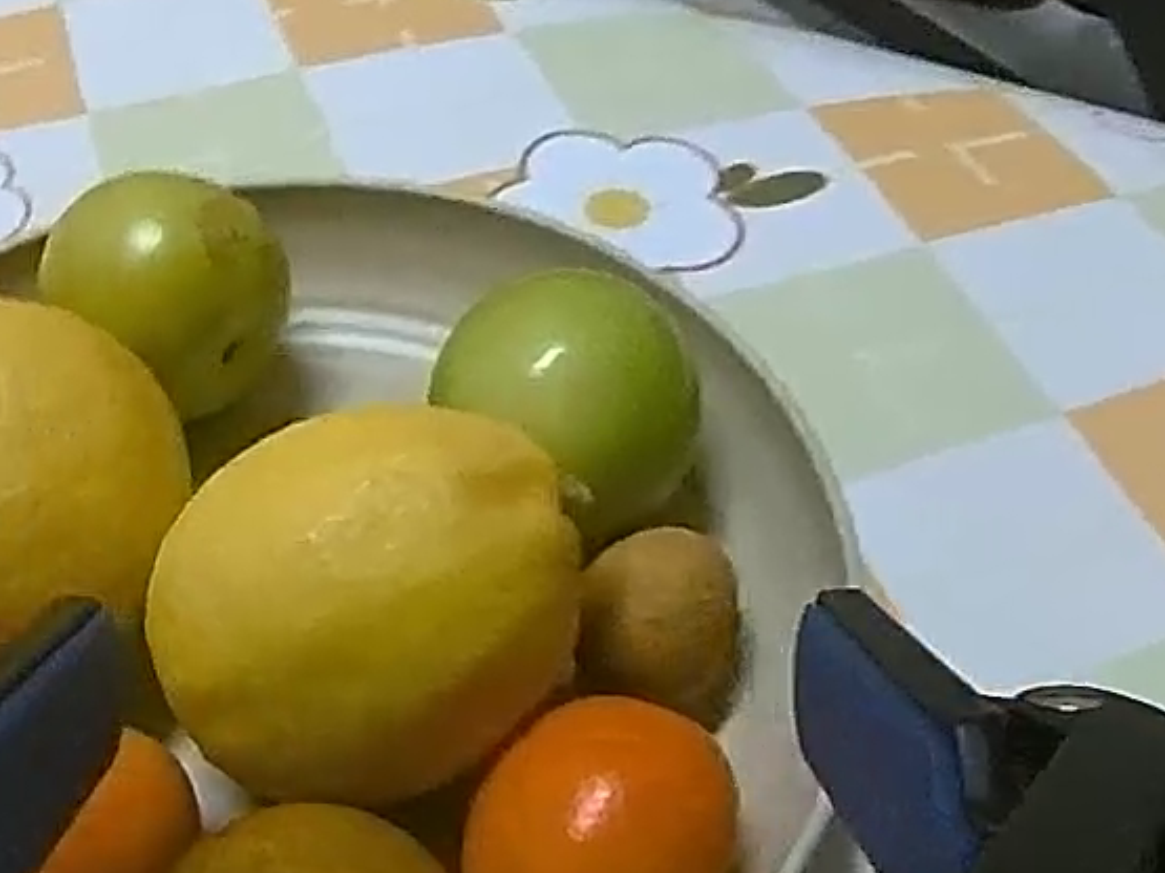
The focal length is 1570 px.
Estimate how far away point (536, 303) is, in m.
0.263
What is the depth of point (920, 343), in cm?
31.6
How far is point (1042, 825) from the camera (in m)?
0.080
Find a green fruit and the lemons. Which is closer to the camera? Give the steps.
Green fruit: at (565, 376), depth ≈ 25.2 cm
Lemons: at (366, 607), depth ≈ 20.6 cm
Depths: 20.6 < 25.2
Answer: lemons
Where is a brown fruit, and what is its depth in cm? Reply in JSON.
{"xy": [660, 618], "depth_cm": 23.8}
